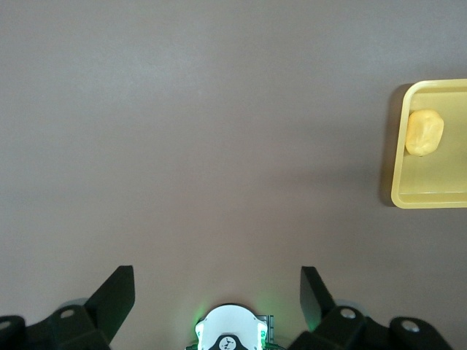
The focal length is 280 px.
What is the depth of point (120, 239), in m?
0.673
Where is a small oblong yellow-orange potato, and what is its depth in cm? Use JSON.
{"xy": [425, 124], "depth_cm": 53.9}
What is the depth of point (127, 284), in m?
0.142
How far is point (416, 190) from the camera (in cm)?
61.1
